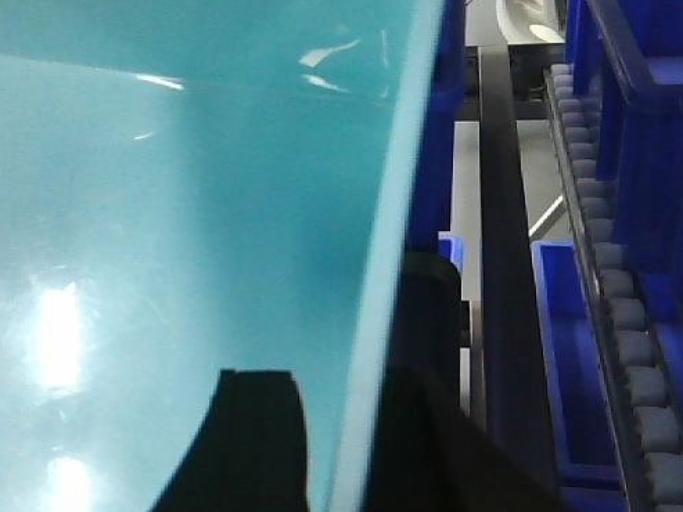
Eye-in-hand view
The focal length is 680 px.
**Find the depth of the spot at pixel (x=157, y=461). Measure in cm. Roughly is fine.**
19

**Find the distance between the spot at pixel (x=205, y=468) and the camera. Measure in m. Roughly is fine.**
0.08

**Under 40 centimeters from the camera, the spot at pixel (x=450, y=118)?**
nope

